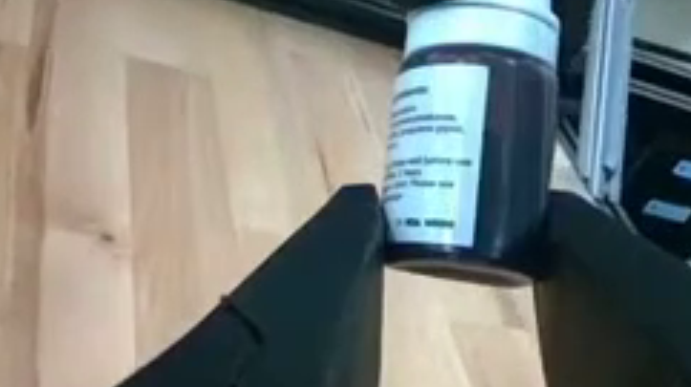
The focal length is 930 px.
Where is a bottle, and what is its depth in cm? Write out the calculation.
Pixel: (474, 81)
Endpoints: (401, 70), (555, 87)
Size in pixels = sqrt((555 - 401)^2 + (87 - 70)^2) = 155 px
True size: about 1.7 cm
Depth = focal length * true size / size in pixels = 930 * 1.7 / 155 = 10.2 cm
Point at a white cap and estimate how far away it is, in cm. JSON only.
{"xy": [500, 15], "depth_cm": 10.1}
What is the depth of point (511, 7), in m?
0.102
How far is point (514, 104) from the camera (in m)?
0.099
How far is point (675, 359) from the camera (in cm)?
6.6
